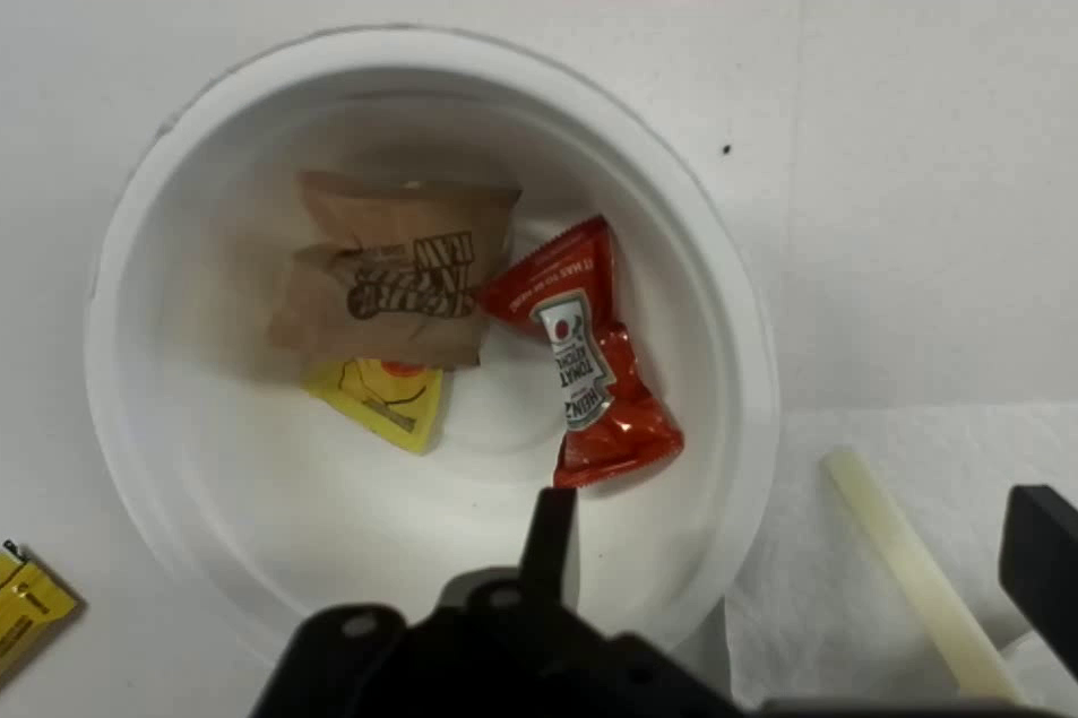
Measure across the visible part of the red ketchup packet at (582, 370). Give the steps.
Physical size ≈ 6.2 cm
Edge pixels: (538, 249), (620, 474)
Apparent size = √((620 − 538)² + (474 − 249)²) = 239 px
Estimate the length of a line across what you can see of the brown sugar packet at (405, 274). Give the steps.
Physical size ≈ 4.4 cm
Edge pixels: (294, 263), (483, 283)
Apparent size = √((483 − 294)² + (283 − 263)²) = 190 px
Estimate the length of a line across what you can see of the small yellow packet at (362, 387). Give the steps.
Physical size ≈ 3.5 cm
Edge pixels: (319, 371), (436, 415)
Apparent size = √((436 − 319)² + (415 − 371)²) = 125 px
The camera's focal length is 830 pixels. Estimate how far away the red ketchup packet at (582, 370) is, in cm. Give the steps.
Depth = focal length × physical size / apparent size = 830 × 6.2 / 239 = 21.5 cm
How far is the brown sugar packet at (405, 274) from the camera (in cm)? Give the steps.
Depth = focal length × physical size / apparent size = 830 × 4.4 / 190 = 19.2 cm
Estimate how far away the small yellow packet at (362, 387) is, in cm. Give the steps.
Depth = focal length × physical size / apparent size = 830 × 3.5 / 125 = 23.2 cm
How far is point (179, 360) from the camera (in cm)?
20.2
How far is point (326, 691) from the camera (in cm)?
9.5
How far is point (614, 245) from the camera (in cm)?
20.9
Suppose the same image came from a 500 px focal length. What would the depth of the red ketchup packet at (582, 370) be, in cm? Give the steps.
Depth = focal length × physical size / apparent size = 500 × 6.2 / 239 = 13.0 cm
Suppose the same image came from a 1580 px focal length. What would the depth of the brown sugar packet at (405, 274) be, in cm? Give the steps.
Depth = focal length × physical size / apparent size = 1580 × 4.4 / 190 = 36.6 cm
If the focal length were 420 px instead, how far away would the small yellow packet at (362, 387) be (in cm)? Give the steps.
Depth = focal length × physical size / apparent size = 420 × 3.5 / 125 = 11.8 cm
